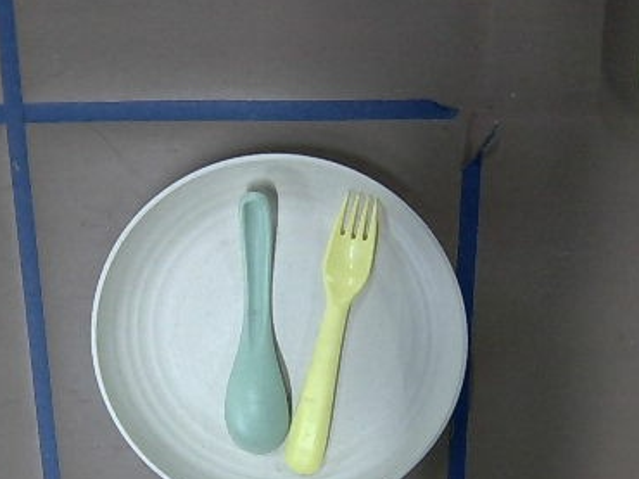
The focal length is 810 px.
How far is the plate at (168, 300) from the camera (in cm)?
43.4
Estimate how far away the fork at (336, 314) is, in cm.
45.3
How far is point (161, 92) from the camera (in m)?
0.416
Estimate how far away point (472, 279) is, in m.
0.438
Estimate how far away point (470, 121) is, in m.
0.414
